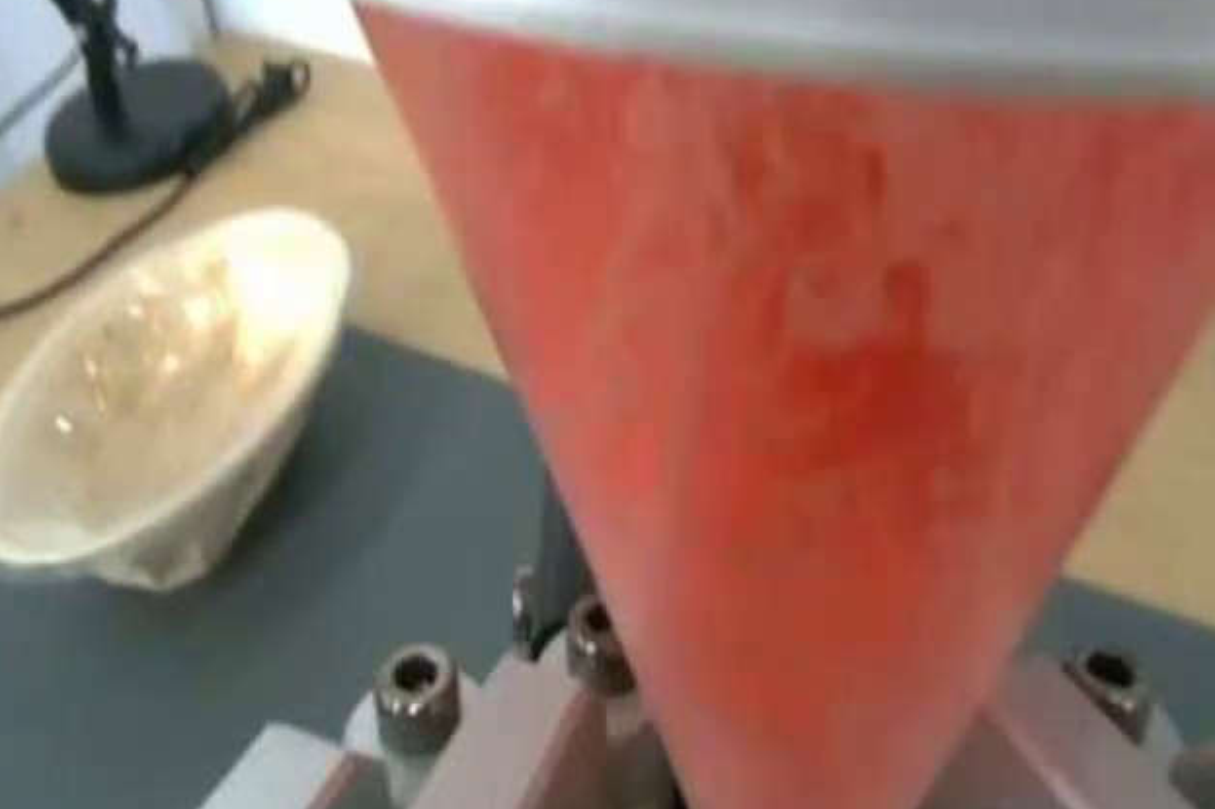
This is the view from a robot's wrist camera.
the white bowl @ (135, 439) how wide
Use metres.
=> Close to 0.131 metres.
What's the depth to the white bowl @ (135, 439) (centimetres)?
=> The depth is 49.3 centimetres.
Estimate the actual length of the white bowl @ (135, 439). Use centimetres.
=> My estimate is 21.0 centimetres.
